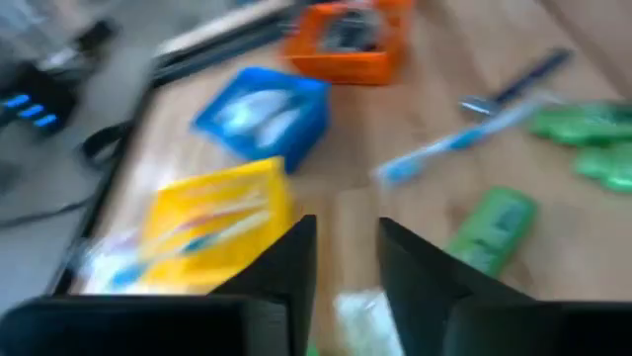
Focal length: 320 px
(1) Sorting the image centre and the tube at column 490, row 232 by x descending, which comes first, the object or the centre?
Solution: the object
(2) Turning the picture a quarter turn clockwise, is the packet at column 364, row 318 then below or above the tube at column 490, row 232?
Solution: above
